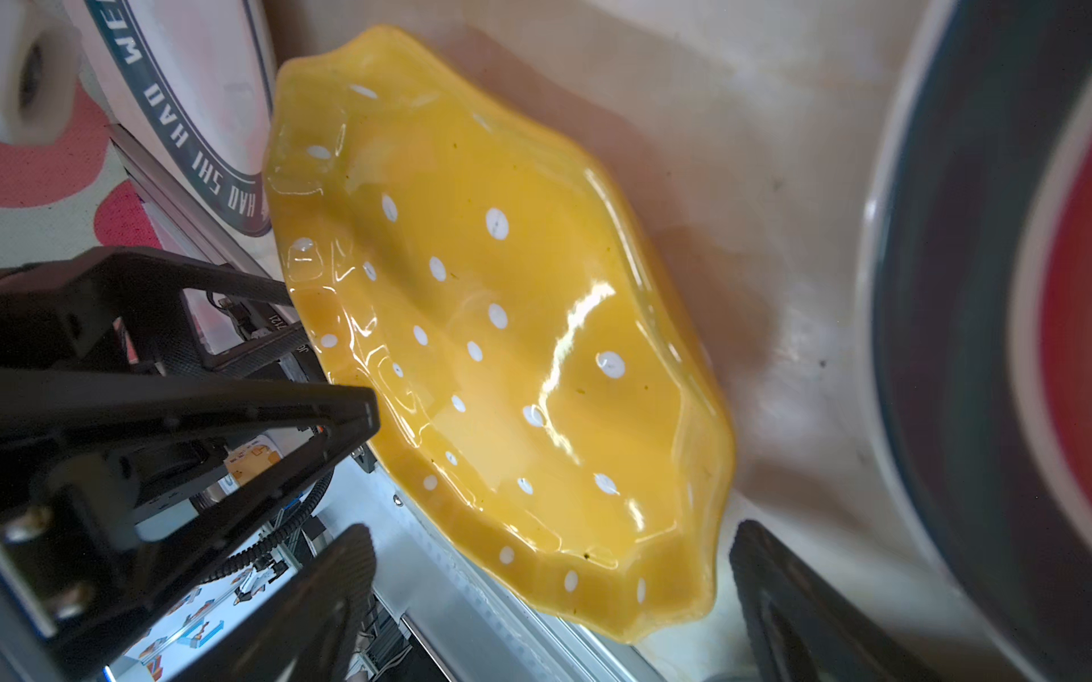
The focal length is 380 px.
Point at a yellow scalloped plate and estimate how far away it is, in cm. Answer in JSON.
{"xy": [479, 287], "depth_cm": 11.7}
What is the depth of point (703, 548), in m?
0.095
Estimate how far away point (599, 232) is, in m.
0.083
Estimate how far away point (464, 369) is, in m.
0.142
